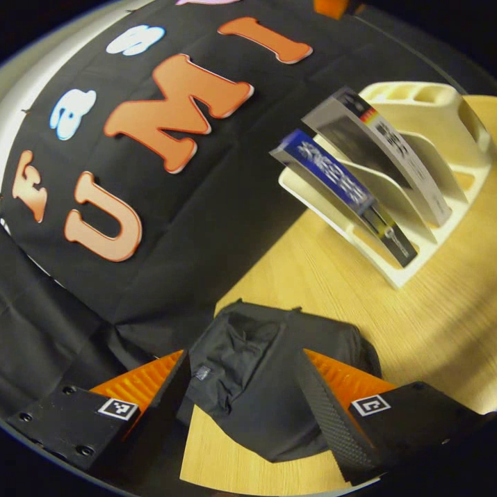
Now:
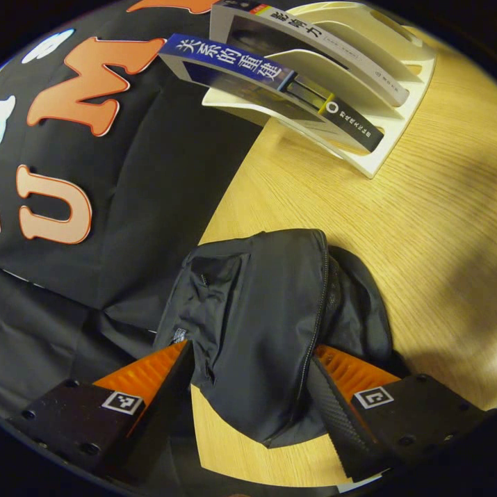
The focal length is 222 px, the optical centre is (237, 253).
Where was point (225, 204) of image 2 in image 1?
[265, 266]
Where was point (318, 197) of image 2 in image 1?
[353, 292]
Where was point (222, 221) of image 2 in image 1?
[257, 282]
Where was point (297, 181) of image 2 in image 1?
[339, 271]
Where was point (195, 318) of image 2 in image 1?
[225, 362]
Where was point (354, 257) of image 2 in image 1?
[368, 347]
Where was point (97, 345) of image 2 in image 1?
[101, 356]
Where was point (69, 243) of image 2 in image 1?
[107, 259]
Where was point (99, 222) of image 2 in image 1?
[143, 251]
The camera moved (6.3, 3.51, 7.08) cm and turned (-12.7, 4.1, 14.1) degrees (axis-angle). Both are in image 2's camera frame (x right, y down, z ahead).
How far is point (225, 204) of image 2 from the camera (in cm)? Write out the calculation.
In image 1: (265, 266)
Lens distortion: too large to triangulate
Depth ≈ 60.8 cm
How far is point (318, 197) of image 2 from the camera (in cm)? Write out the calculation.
In image 1: (353, 292)
Lens distortion: too large to triangulate
Depth ≈ 26.4 cm
